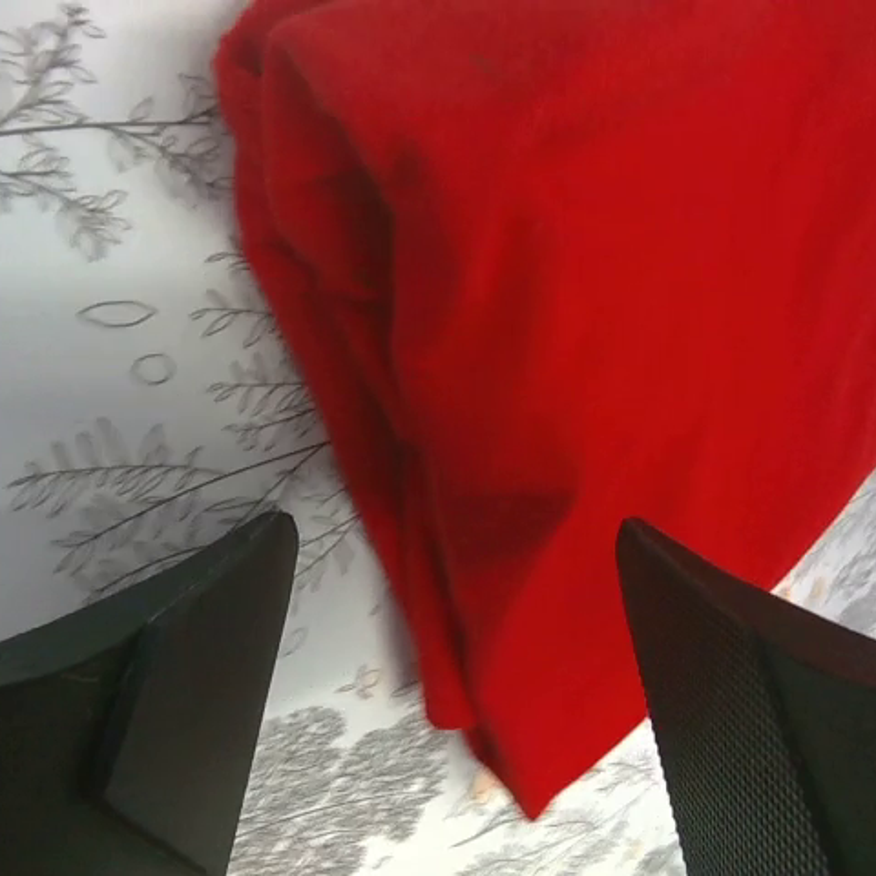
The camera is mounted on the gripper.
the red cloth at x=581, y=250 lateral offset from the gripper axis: right 2.6 cm
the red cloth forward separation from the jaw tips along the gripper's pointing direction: 3.8 cm
